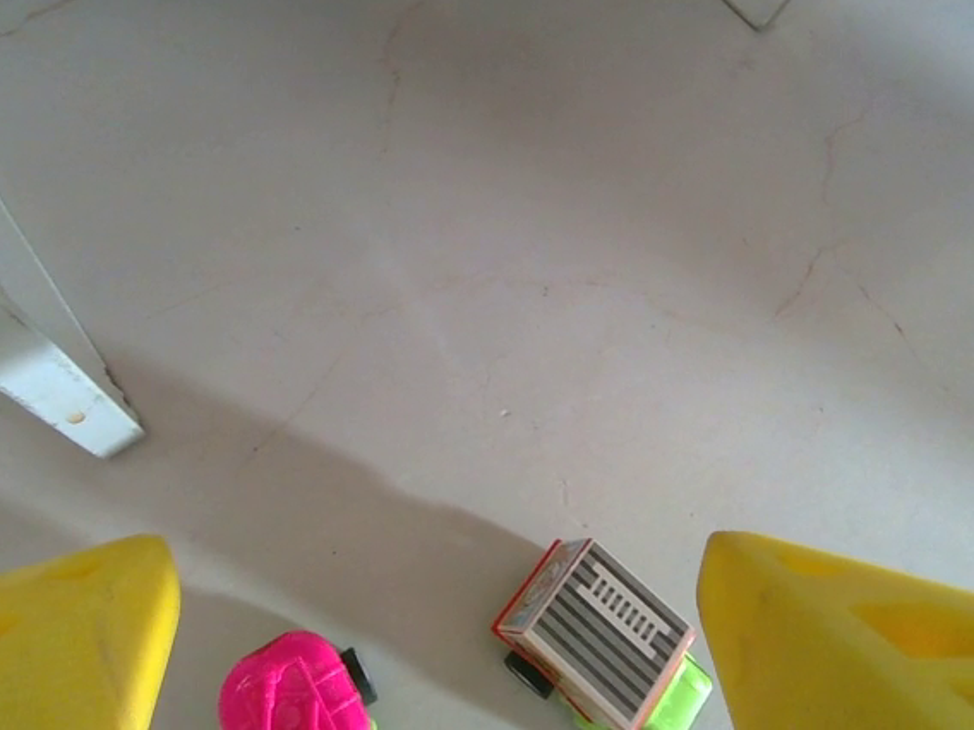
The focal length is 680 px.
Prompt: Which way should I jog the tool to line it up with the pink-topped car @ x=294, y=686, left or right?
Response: Left

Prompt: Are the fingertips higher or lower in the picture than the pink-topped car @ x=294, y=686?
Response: Higher

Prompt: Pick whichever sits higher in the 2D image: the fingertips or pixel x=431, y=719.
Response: The fingertips

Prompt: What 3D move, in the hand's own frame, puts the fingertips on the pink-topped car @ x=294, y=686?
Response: Left 2.7 cm, then down 4.8 cm, then forward 1.6 cm

